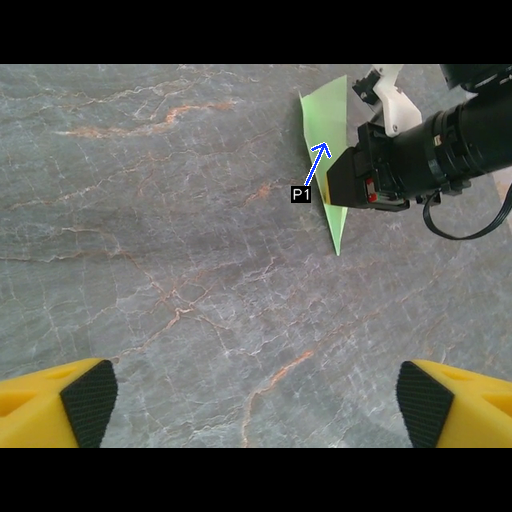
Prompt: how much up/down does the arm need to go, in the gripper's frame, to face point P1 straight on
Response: 3.1 cm up relative to the gripper axis.

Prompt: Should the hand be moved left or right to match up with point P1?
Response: Should be right.

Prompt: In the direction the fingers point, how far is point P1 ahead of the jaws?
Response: 31.3 cm from the fingertips.

